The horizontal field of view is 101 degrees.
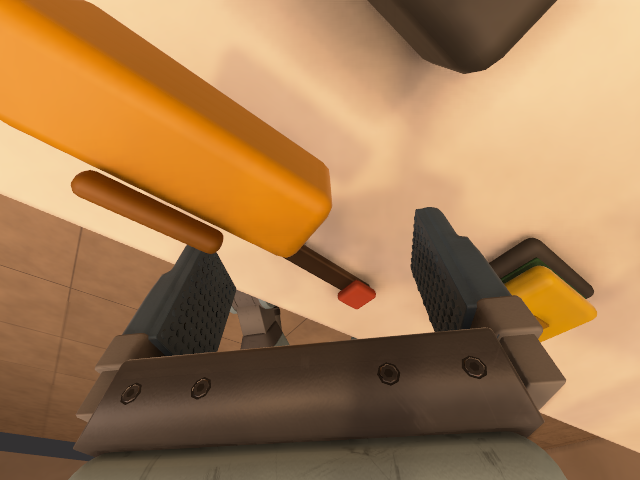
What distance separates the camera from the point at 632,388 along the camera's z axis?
1.363 feet

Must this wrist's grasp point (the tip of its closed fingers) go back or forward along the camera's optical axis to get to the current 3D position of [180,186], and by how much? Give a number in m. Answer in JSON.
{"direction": "back", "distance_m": 0.056}

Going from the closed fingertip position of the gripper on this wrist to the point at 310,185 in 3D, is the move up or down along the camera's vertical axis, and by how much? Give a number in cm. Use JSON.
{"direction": "up", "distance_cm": 2.3}

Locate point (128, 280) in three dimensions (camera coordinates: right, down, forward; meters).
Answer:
(-1.008, 0.213, 1.387)

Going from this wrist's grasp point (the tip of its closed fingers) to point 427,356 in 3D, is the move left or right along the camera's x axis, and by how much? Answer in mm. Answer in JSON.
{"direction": "right", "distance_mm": 26}

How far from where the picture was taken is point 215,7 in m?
0.128

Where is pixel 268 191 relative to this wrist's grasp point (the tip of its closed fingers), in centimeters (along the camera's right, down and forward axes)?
(-1.2, -2.1, -5.5)

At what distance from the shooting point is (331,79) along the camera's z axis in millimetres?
147

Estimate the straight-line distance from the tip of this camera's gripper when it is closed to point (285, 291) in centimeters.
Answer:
14.0

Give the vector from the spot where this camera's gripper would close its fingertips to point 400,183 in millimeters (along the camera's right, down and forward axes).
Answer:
(60, -47, 56)

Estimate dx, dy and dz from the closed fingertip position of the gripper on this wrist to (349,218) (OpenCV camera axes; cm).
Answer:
(2.6, -2.4, 7.5)

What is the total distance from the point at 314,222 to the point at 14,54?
7.7 centimetres

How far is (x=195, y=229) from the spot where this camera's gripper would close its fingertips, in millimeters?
64

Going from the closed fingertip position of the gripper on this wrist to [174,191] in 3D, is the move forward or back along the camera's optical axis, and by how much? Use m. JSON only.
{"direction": "back", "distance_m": 0.055}

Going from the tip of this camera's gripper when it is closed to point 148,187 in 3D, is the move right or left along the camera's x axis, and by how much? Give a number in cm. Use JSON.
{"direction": "left", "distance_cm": 4.7}

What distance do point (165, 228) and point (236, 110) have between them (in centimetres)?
4.2

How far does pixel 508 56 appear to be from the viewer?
141 mm

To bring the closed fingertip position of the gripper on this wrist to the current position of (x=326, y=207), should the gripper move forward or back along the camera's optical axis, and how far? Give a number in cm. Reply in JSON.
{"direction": "back", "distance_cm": 4.9}

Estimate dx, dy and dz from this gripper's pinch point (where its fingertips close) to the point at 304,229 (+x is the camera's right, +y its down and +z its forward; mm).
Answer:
(-3, -10, -46)
